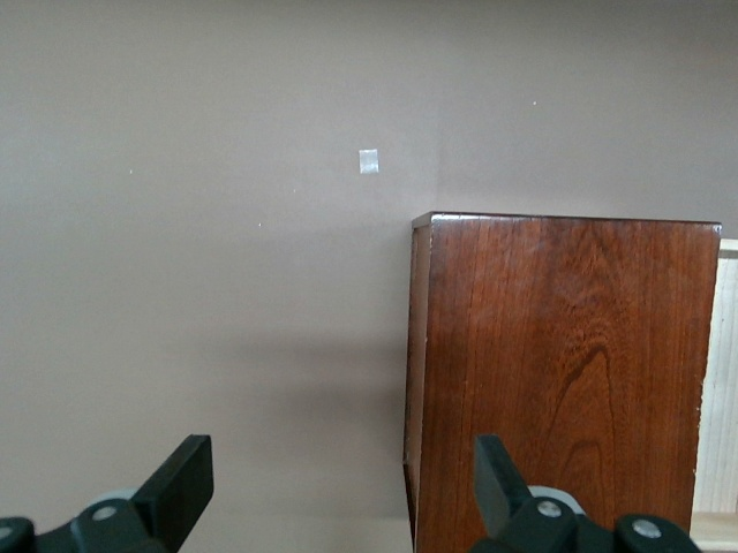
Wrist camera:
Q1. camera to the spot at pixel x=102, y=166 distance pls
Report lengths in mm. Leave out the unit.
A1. 582

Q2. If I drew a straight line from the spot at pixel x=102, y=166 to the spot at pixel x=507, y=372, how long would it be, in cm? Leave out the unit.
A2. 56.1

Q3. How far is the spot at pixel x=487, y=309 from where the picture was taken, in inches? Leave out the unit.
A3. 15.4

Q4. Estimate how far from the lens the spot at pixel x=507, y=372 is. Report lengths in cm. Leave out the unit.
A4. 39.8

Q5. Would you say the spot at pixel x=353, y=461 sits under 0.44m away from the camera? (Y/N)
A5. N

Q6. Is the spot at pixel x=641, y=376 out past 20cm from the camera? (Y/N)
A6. Y

